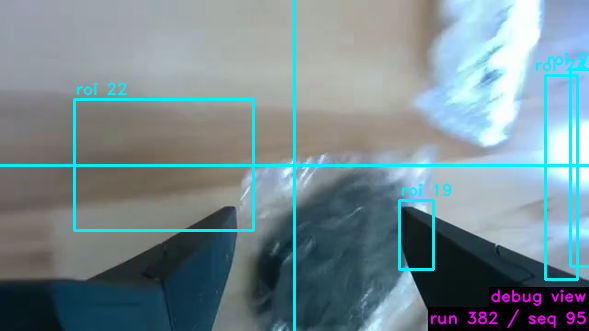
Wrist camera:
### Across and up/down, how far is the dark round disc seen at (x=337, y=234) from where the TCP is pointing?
Right 0.009 m, then down 0.024 m

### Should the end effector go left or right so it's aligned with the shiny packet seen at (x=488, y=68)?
Right

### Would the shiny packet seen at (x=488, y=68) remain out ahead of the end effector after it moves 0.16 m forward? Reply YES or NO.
NO

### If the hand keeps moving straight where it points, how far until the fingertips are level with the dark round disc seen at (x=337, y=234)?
0.028 m

